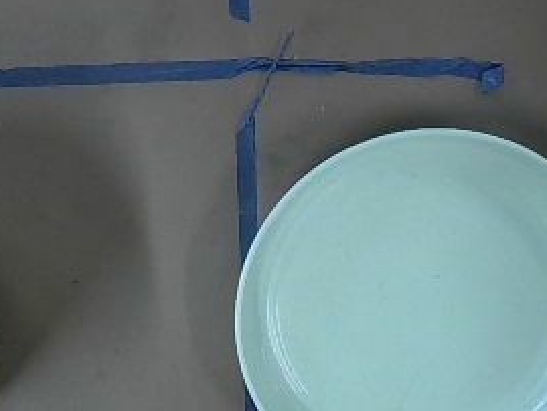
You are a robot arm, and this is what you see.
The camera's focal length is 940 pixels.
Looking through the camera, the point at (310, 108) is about 0.48m away.
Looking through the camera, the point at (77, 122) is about 0.48m away.
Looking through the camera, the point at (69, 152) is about 0.48m away.
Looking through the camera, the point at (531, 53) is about 0.47m away.
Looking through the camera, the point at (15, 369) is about 0.51m away.
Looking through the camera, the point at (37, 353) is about 0.51m away.
